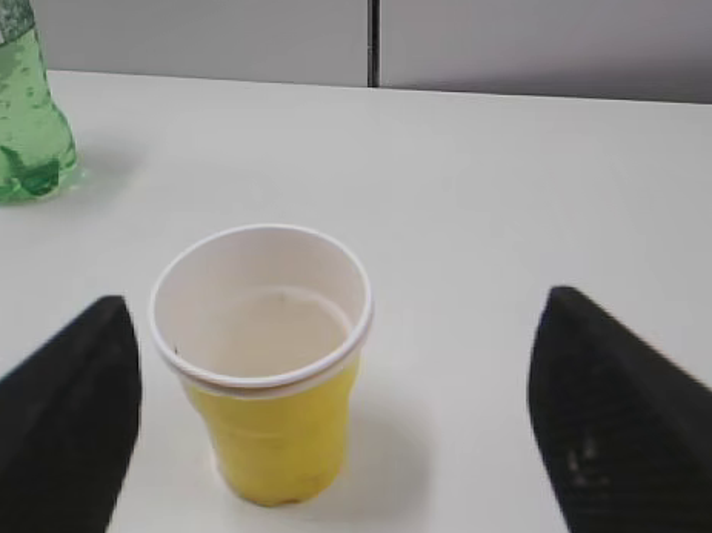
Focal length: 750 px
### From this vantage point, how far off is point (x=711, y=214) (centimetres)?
Roughly 39.3 cm

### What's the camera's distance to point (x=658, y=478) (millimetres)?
Roughly 84 mm

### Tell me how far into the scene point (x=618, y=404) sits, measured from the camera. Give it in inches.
Roughly 3.7 in

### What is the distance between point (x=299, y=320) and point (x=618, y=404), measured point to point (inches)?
Roughly 7.6 in

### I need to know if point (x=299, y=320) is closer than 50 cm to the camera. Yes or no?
Yes

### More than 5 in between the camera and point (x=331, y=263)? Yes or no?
Yes

